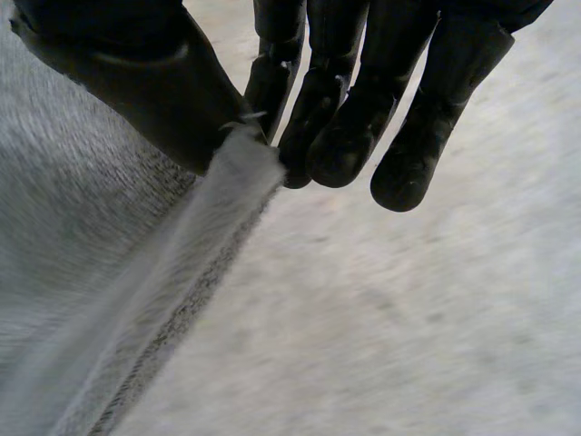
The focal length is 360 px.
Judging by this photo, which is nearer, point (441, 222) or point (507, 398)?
point (507, 398)

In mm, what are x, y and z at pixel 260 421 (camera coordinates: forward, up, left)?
(429, -249, 33)

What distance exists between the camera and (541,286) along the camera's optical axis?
0.463 meters

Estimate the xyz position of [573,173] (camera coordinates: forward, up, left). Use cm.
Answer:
(50.6, 6.0, -40.8)

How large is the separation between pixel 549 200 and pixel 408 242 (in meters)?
0.208

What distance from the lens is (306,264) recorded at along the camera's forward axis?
1.642 ft

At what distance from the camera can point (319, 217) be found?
20.60 inches

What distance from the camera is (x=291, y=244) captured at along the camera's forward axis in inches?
20.20

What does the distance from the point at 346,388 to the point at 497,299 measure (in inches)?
8.90

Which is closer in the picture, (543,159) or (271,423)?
(271,423)

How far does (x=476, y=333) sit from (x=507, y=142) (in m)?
0.285

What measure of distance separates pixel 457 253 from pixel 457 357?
0.133 metres

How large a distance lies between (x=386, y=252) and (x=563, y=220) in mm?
247

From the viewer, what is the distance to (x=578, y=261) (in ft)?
1.538

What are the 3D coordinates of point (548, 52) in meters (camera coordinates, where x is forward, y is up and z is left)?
(0.560, 0.257, -0.413)

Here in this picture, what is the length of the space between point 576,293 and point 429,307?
18.9cm

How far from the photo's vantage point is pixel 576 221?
486 millimetres

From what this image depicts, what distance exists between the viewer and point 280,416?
0.430 metres

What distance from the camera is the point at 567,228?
1.586ft

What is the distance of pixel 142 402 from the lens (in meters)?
0.450
